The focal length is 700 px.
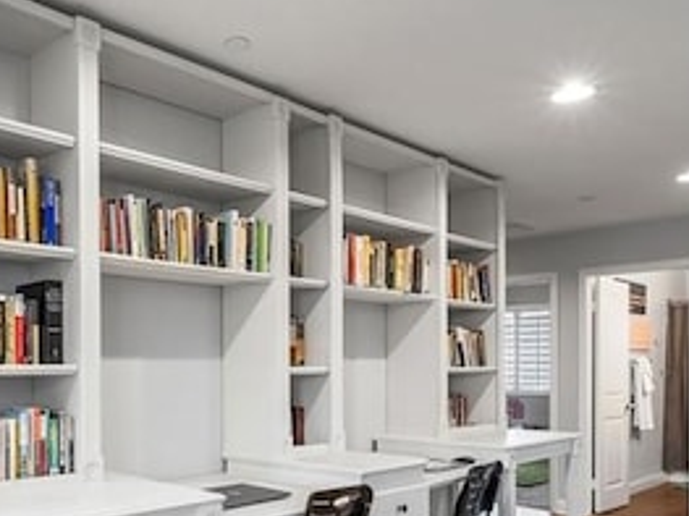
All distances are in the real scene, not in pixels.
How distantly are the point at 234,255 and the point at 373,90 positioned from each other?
971mm

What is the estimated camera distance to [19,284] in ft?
7.55

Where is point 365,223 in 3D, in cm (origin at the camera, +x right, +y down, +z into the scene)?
(7, -16, 408)

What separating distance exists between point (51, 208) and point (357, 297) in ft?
6.05

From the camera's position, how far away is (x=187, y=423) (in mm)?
2907

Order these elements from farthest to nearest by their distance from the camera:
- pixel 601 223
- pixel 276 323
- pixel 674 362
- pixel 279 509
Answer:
pixel 674 362
pixel 601 223
pixel 276 323
pixel 279 509

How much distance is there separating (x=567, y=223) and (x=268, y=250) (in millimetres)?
3932

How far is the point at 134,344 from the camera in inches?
107

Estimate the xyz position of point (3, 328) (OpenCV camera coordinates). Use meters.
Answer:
(-1.08, 0.21, 2.07)

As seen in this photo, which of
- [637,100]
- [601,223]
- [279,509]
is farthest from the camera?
[601,223]

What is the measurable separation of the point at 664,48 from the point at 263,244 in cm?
163

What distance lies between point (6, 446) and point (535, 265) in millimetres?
5537

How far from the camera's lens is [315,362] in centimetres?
335

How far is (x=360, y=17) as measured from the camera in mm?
2654

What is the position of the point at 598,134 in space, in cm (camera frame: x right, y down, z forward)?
(120, -57, 418)

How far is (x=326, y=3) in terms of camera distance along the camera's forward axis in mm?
2536

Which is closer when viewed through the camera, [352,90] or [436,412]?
[352,90]

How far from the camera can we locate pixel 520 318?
8470mm

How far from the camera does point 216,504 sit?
6.53ft

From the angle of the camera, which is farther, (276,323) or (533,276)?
(533,276)

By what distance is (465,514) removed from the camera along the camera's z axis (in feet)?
10.9

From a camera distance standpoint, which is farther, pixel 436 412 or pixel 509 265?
pixel 509 265

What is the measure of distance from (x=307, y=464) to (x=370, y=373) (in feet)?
4.30
